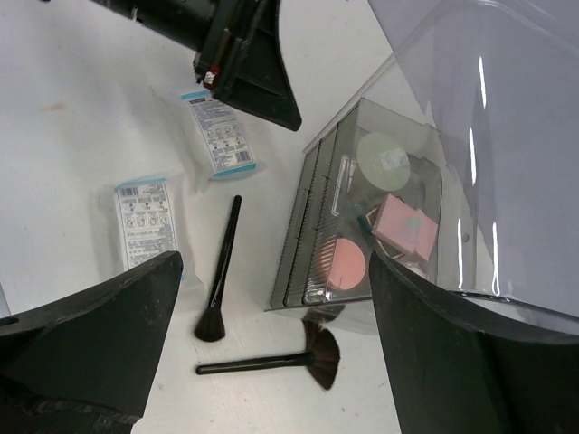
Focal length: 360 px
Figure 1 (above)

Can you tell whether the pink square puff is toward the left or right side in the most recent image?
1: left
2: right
2
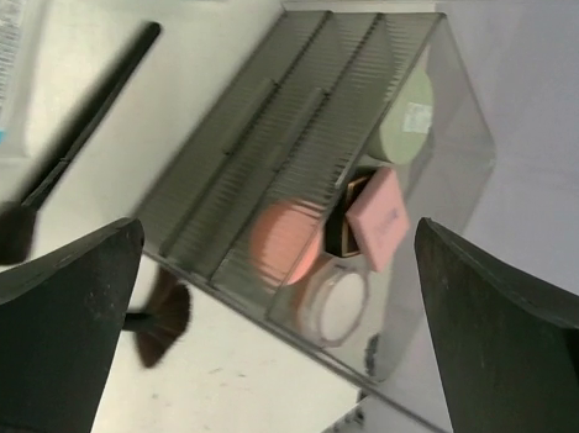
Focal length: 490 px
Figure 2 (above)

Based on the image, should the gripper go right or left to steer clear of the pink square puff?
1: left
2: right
1
